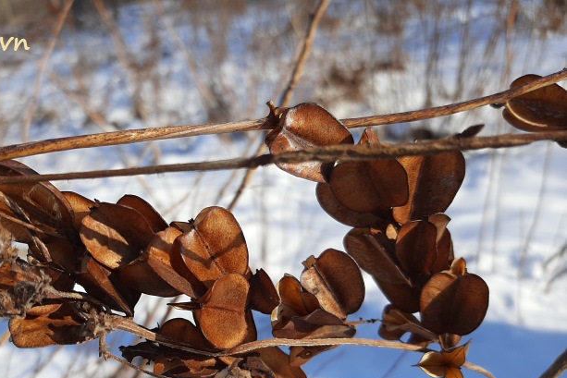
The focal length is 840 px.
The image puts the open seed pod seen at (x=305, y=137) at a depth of 0.20 meters.
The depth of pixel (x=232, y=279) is 0.20 meters.
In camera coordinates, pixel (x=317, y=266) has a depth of 0.22 meters.
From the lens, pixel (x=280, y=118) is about 0.20 meters away.
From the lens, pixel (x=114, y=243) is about 0.20 meters away.
